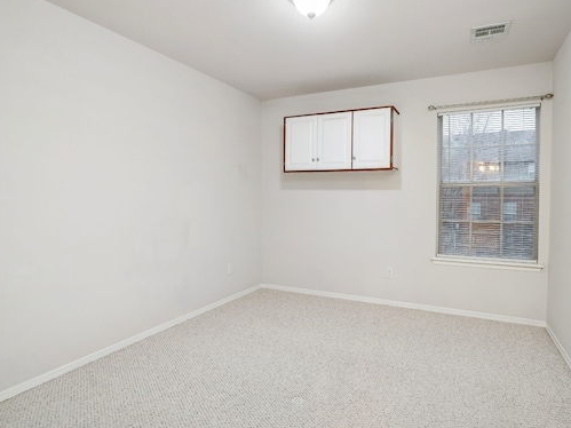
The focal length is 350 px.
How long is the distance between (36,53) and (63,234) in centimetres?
120

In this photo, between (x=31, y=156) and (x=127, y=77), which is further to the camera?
(x=127, y=77)

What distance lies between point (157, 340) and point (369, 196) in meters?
2.65

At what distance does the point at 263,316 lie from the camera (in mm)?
3660

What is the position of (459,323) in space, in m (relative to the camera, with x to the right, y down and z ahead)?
(1.71, 1.07, 3.41)

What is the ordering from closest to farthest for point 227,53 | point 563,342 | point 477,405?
point 477,405, point 563,342, point 227,53

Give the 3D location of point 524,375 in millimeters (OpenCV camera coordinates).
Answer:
(1635, 1106, 2365)

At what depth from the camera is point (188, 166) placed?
359cm

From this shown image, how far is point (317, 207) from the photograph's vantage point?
4.43 metres

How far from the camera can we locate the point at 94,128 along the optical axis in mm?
2718

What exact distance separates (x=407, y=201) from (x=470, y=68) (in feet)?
4.81

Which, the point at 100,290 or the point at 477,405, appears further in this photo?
the point at 100,290

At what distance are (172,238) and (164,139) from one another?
3.07 feet

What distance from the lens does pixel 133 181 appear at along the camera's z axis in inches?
119

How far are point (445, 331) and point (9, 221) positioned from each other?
347cm

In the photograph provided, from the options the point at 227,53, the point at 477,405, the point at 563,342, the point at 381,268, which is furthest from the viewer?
the point at 381,268

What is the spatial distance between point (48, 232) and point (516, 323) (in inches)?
161

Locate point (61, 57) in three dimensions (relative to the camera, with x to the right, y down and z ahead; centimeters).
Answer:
(-155, -108, 250)

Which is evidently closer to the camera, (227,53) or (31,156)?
(31,156)

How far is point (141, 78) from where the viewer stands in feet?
10.1

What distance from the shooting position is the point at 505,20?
2.53 meters

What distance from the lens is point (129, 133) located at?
9.81ft

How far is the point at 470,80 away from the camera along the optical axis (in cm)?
357
